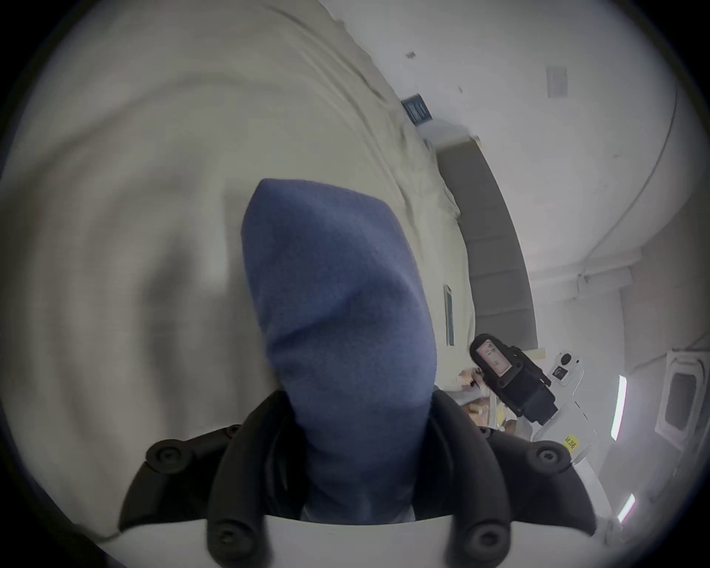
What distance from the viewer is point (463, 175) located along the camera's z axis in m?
0.904

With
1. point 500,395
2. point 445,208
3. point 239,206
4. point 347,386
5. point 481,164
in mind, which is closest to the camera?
point 347,386

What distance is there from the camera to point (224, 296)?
0.086 meters

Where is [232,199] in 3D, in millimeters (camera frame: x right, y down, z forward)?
(-65, -45, 94)

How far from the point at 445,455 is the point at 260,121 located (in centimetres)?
19.9

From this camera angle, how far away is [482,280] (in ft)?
2.537

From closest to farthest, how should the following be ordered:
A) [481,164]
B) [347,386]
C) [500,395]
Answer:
[347,386] < [500,395] < [481,164]

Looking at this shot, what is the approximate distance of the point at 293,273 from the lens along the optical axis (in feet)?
0.232

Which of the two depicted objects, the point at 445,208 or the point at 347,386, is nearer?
the point at 347,386

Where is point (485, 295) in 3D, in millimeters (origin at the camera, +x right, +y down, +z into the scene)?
(529, 43, 753)

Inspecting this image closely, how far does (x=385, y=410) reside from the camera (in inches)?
2.49

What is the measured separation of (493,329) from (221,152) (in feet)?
2.993

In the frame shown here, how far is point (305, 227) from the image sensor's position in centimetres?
6.9

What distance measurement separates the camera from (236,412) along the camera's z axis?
77 millimetres

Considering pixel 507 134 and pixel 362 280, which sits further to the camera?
pixel 507 134

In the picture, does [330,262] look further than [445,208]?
No

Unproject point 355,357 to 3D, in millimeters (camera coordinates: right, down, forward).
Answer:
(0, 23, 66)

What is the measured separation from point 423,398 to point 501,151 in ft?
5.416

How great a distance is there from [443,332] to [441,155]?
1.054 meters

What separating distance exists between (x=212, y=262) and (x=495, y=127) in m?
1.517

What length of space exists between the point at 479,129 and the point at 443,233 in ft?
3.146

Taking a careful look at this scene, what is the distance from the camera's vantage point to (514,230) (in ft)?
2.393

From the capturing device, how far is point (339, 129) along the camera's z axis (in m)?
0.193
